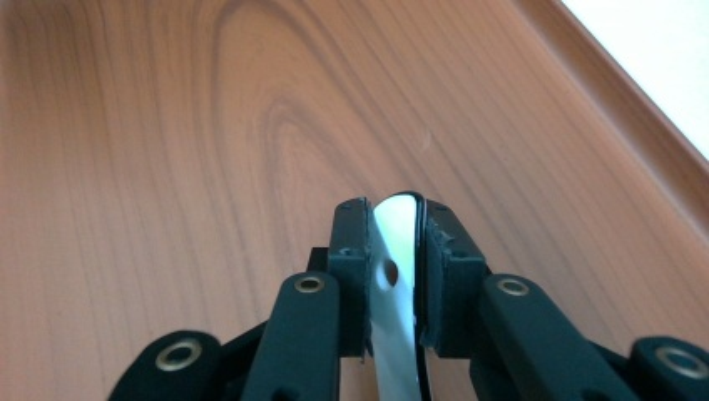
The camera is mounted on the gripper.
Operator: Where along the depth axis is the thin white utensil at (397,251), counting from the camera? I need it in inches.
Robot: 3.4
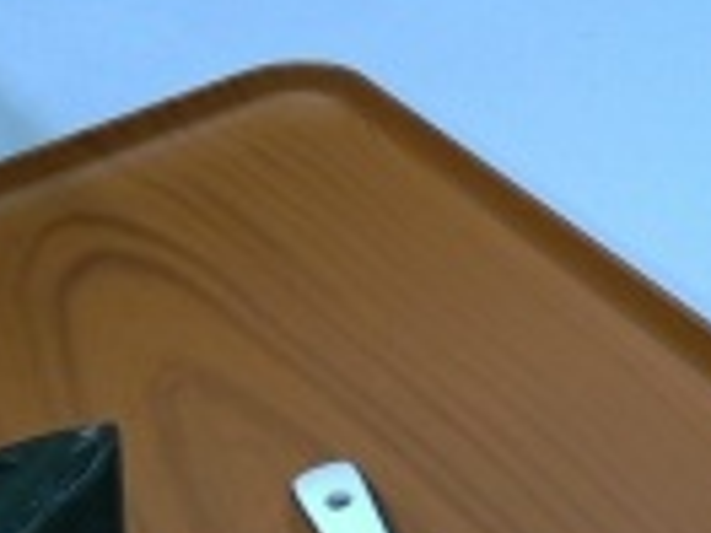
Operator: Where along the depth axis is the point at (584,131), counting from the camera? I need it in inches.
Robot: 16.4
